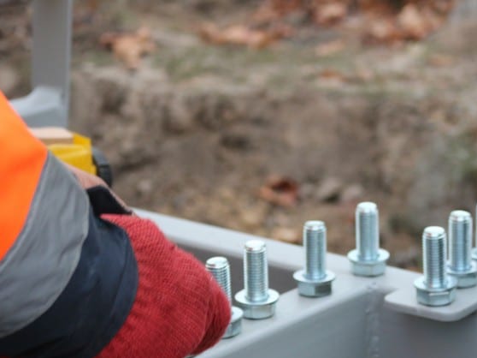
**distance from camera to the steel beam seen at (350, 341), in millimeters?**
1196 mm

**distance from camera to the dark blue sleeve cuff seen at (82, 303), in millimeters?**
918 mm

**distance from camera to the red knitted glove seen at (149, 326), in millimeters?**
955 mm

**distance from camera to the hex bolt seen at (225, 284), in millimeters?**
1139 mm

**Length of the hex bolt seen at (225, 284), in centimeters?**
5.4 cm

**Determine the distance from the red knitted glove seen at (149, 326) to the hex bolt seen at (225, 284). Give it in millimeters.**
188 mm

